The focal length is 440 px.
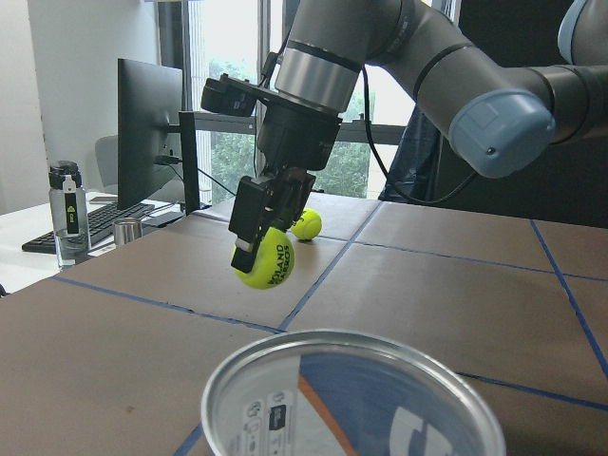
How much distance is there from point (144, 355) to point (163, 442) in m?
0.146

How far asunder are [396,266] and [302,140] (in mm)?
479

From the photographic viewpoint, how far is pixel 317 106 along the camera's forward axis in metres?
0.387

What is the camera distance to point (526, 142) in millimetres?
355

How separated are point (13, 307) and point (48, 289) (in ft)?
0.207

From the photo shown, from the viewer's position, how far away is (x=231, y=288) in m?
0.705

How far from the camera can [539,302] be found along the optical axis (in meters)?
0.701

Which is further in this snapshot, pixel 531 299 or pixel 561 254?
pixel 561 254

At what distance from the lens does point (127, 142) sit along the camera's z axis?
93.9cm

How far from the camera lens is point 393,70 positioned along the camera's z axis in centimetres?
43.6

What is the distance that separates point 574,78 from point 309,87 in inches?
9.87

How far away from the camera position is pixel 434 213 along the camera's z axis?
1191 mm

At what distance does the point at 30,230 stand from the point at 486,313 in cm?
117.4

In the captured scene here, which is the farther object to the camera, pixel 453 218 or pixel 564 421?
pixel 453 218

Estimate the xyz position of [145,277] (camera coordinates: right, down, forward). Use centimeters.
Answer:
(-26.0, 7.8, 72.6)

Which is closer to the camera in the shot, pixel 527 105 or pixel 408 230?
pixel 527 105

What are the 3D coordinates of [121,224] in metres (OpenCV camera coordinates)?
(-0.388, -0.013, 0.936)

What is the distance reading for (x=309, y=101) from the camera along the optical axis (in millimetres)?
384

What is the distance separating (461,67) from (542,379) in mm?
364

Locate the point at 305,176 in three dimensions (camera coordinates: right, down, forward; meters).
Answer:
(0.001, -0.053, 0.434)

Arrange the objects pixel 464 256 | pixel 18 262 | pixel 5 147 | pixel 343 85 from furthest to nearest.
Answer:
pixel 5 147, pixel 18 262, pixel 464 256, pixel 343 85

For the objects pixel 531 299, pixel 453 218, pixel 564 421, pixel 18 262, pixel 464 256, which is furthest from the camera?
pixel 453 218

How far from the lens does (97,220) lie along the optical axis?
48.80 inches
